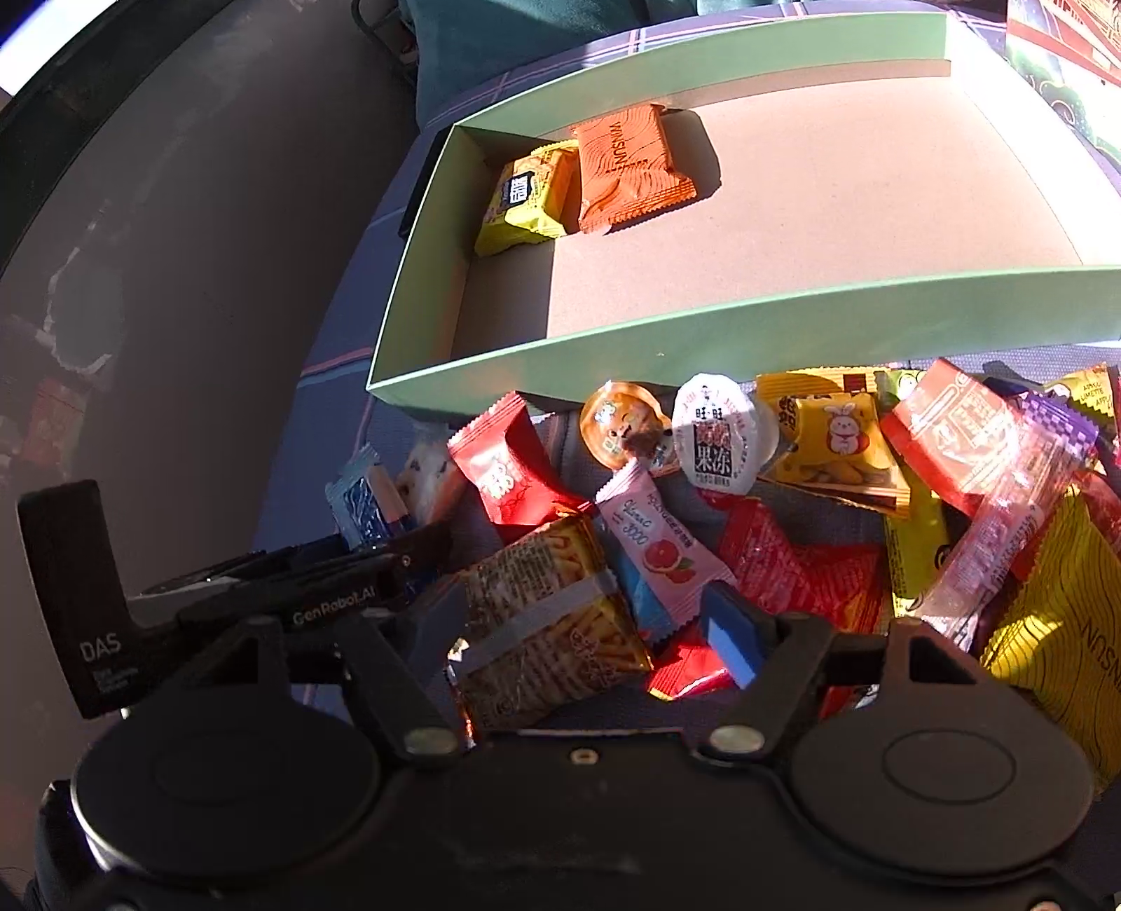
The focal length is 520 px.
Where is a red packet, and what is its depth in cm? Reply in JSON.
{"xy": [499, 453], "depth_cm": 23.6}
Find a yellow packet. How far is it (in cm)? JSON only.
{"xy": [527, 204], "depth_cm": 30.1}
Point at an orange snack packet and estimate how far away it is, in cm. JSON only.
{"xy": [628, 175], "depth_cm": 27.0}
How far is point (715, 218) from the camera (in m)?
0.263
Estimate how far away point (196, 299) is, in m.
0.702
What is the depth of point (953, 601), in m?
0.130
